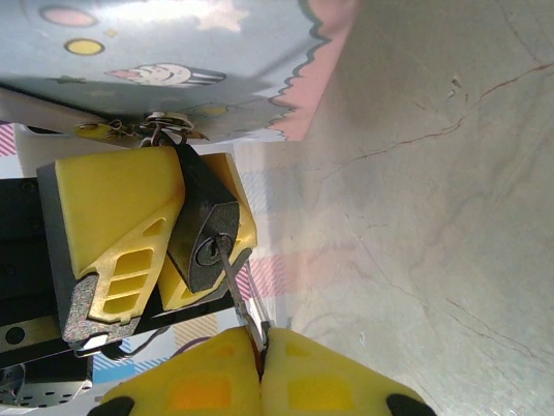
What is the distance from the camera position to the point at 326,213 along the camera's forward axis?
22.8 cm

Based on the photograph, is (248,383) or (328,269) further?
(328,269)

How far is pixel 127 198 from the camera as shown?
3.83 inches

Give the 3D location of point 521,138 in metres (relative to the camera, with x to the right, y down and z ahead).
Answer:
(0.050, -0.014, 0.086)

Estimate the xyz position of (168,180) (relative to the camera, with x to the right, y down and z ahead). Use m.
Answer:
(-0.027, -0.007, 0.099)

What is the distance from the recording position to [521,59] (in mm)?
82

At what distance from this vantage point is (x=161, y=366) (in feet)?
0.238

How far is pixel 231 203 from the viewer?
0.097 m

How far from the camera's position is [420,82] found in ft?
0.386

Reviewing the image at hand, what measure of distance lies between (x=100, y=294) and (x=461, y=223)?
0.099 metres

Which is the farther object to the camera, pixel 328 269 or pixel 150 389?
pixel 328 269

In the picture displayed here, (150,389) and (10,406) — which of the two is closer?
(150,389)

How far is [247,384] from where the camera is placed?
68 mm

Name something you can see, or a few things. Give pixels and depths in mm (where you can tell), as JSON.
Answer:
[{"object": "thin metal key", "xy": [238, 295]}, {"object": "padlock", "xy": [205, 243], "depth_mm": 101}]

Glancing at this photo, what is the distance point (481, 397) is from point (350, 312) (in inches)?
3.92

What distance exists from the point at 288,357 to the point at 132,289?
59 mm

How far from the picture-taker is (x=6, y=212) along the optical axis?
138mm

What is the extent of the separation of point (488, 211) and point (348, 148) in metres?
0.087
